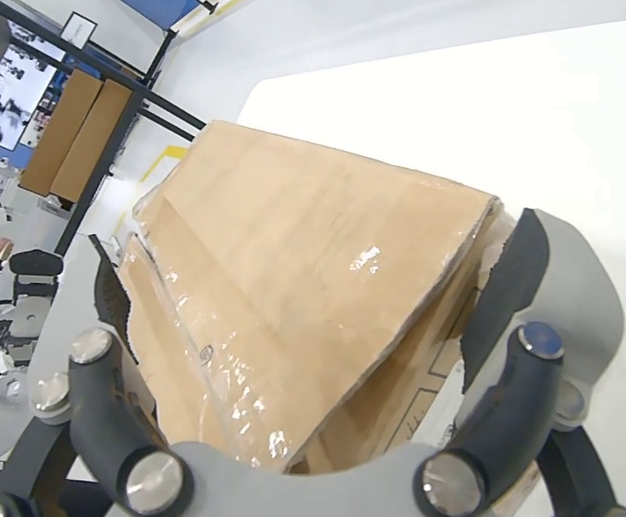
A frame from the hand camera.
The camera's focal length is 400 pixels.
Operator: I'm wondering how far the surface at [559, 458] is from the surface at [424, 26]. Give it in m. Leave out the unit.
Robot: 1.619
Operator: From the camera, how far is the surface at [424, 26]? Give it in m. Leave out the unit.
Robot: 1.387
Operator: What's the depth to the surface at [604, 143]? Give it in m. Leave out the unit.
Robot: 0.261
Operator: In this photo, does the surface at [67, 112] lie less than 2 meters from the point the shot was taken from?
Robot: yes
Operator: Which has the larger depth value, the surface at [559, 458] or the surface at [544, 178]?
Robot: surface at [544, 178]
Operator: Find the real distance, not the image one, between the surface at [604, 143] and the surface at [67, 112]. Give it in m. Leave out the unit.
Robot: 1.009
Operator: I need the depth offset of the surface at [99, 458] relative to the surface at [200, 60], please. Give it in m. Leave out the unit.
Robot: -3.277
